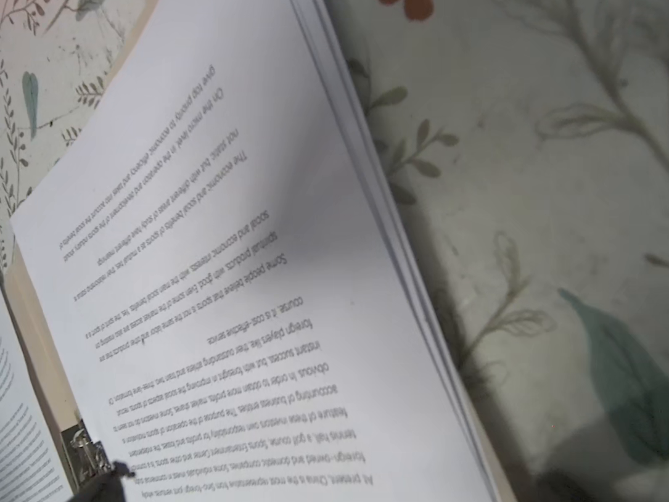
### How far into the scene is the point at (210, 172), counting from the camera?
0.139 m

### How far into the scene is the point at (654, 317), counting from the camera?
0.077 m

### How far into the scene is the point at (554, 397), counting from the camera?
0.089 m

